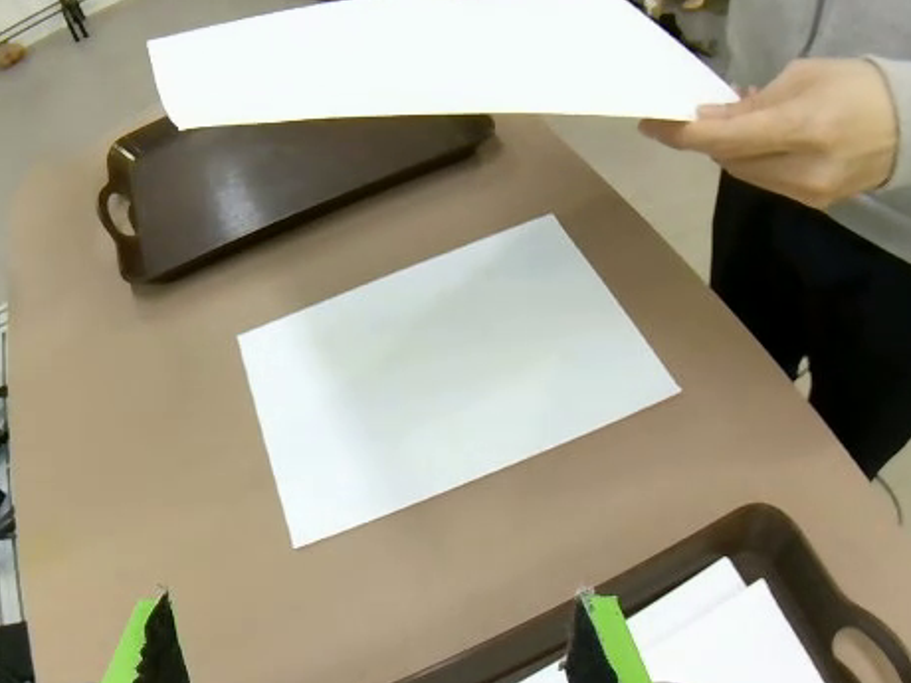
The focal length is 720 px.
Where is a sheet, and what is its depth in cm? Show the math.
Pixel: (494, 351)
Edge pixels: (267, 444), (617, 302)
Apparent size = √((617 - 267)² + (444 - 302)²) = 378 px
Actual size ≈ 29.4 cm
Distance from the camera = focal length · actual size / apparent size = 720 · 29.4 / 378 = 56.0 cm
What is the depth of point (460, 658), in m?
0.403
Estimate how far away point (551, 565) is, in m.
0.438
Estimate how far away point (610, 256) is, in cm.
56.7
